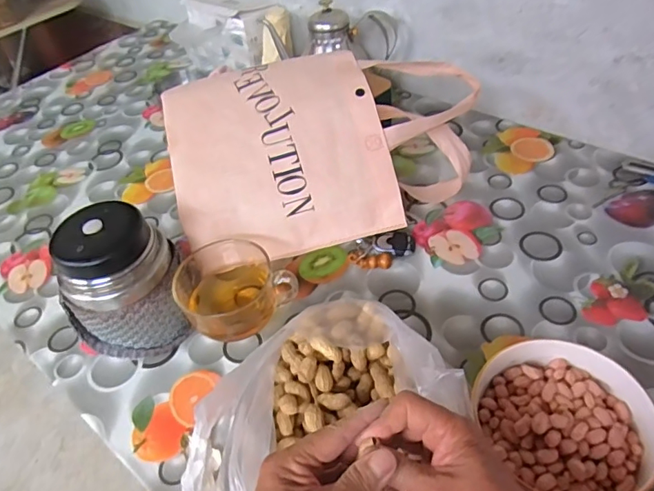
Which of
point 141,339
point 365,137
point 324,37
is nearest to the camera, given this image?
point 141,339

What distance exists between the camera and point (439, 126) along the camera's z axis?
24.02 inches

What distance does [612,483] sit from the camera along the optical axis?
37.3 cm

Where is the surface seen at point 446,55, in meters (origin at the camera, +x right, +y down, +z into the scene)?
(0.182, -0.288, 0.758)

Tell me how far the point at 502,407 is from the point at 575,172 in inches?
15.03

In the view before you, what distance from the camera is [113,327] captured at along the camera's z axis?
50.5 cm

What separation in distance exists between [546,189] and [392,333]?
33.7 centimetres

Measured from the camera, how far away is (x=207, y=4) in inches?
35.48

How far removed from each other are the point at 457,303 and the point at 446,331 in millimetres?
39

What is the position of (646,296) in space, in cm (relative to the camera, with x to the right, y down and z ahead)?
(33.8, 5.4, 52.8)

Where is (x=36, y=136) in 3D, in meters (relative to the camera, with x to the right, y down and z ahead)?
(-0.516, -0.194, 0.887)

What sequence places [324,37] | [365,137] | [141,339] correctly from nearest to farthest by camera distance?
1. [141,339]
2. [365,137]
3. [324,37]

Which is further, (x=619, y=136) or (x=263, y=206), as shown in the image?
(x=619, y=136)

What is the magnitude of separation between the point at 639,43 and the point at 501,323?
1.220 feet

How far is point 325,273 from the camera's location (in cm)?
61.3

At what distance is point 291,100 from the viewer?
1.971 ft

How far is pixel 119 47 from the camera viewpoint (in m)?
1.100

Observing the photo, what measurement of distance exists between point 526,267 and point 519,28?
329mm

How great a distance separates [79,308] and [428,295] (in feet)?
1.206

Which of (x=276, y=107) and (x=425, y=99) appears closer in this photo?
(x=276, y=107)

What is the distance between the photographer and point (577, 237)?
0.595 m

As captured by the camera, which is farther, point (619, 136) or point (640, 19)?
point (619, 136)

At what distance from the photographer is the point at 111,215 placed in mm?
493
